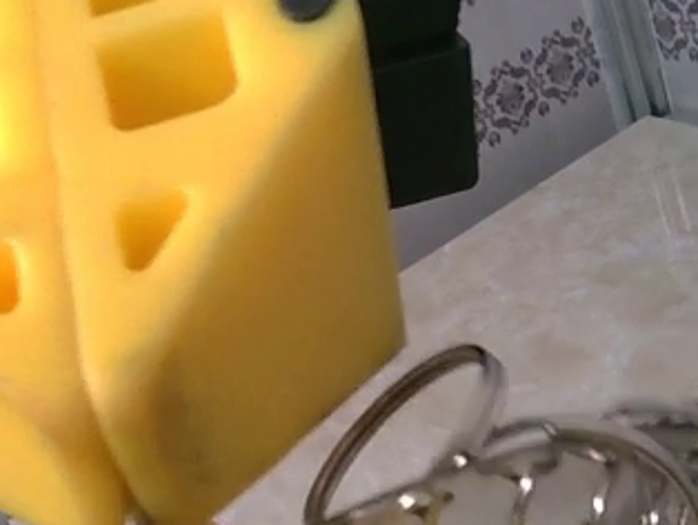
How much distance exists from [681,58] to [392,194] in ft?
2.626

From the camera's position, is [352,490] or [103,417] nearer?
[103,417]

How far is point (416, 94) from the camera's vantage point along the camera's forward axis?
131 millimetres

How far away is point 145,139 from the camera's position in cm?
6.2

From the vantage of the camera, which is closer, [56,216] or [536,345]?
[56,216]

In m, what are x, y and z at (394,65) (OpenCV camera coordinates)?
(0.006, -0.028, 0.128)

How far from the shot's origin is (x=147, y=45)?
0.069 meters

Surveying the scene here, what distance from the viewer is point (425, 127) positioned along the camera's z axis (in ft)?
0.438

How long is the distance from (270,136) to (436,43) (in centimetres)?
7.5

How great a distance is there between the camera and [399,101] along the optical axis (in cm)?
13.0

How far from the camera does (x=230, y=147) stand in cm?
6.1

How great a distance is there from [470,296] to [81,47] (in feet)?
2.244

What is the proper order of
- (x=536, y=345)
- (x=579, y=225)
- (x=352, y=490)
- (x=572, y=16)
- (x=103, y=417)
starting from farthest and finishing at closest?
(x=572, y=16) > (x=579, y=225) > (x=536, y=345) > (x=352, y=490) > (x=103, y=417)

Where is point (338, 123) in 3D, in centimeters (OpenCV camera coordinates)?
(-0.1, -1.0, 6.6)

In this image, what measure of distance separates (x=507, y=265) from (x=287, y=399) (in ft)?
2.305

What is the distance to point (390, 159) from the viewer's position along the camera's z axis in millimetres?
134

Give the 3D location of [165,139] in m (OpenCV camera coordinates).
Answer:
(-0.013, -0.009, 0.062)

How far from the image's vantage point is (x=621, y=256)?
699mm

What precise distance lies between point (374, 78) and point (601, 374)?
505mm

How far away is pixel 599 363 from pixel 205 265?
58.1 centimetres

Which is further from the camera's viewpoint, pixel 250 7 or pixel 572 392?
pixel 572 392

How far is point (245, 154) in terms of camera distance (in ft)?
0.199

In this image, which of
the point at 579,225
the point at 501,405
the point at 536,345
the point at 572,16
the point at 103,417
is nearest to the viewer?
the point at 103,417
